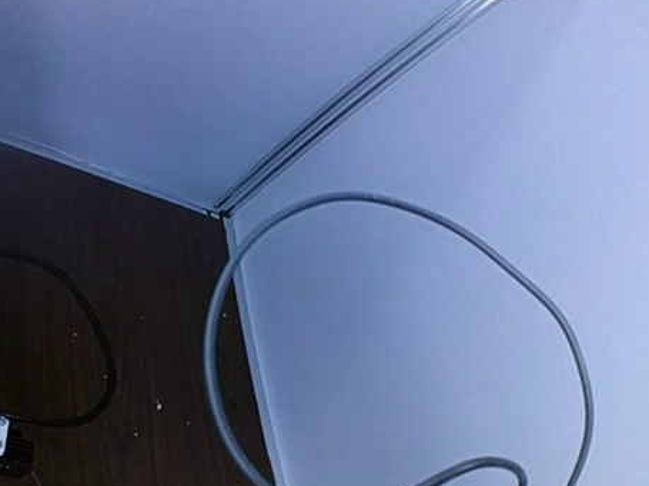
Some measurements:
Question: Guess how far pixel (478, 309) is from the lens. (Unit: cm) Round it. Leave out the unit.
Answer: 56

Question: Is pixel (187, 347) at a shallower depth than pixel (46, 384)? Yes or no?
Answer: no

Question: Does pixel (285, 479) or pixel (6, 472) sit farther from the camera?
Answer: pixel (285, 479)

Question: Length of the straight line joining pixel (187, 347) and pixel (201, 366)? (Unit: cm) Round it. Leave out the unit.
Answer: 4

Question: How far is pixel (201, 366) from me, looking through this camera? (Unit: cm) Round it. Leave out the unit.
Answer: 67

Question: distance camera pixel (114, 81)
(Unit: cm) Round it. Leave out the unit.
Answer: 63

Question: What's the length of the vector from pixel (6, 472) to pixel (478, 309)? (Unit: cm) Round it. Leave out the unit.
Answer: 52

Question: What is the Euclidean distance between pixel (114, 81) and pixel (46, 384)? (Unit: cm) Round it. Leave out the unit.
Answer: 43

